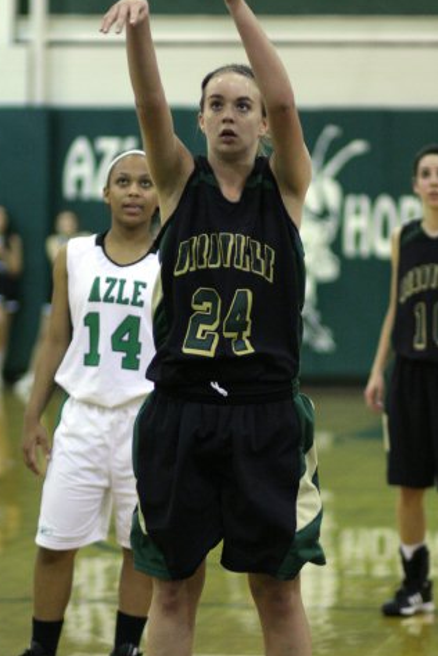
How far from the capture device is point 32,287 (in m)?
33.5

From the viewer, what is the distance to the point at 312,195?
3267cm

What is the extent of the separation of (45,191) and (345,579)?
2018 cm

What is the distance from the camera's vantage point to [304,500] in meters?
7.76

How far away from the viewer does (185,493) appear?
7599 mm

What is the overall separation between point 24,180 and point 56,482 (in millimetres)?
23778

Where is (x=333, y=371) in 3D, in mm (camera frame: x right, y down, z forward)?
(1285, 491, 32810)

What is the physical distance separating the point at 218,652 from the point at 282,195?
3.56 m

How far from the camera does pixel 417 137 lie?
32332 mm

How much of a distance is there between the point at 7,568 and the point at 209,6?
778 inches

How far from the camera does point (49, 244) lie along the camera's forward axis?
3326 centimetres

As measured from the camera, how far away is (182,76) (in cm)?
3304

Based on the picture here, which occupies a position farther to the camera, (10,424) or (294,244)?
(10,424)

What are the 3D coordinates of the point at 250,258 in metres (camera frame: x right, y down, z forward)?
(0.08, -0.18, 7.60)

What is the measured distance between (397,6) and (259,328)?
25320 mm

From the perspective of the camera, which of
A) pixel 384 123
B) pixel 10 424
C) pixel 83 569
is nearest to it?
pixel 83 569

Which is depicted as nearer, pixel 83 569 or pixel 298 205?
pixel 298 205

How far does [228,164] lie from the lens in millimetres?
7742

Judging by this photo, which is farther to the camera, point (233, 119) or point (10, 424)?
point (10, 424)

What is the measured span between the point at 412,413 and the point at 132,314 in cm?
264

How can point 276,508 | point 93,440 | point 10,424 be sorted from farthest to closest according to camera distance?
point 10,424 → point 93,440 → point 276,508

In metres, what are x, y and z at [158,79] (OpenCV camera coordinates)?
(-0.16, -0.65, 7.59)

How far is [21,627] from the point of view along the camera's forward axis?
11.7 meters
